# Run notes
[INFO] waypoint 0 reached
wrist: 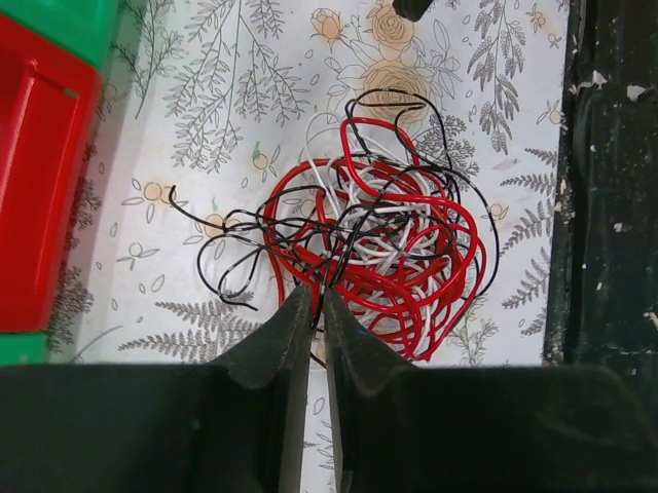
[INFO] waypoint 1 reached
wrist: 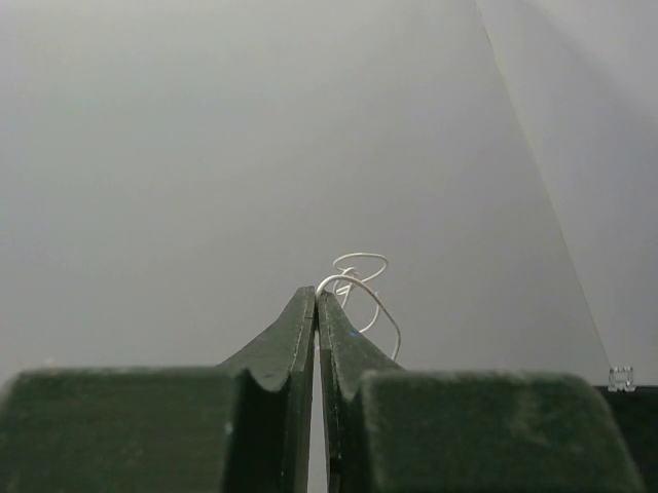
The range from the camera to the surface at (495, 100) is 66.2cm.
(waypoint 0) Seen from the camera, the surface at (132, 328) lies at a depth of 20.3cm.
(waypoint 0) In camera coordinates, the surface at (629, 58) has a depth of 26.3cm.
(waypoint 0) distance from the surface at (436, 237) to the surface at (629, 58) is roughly 20.7cm
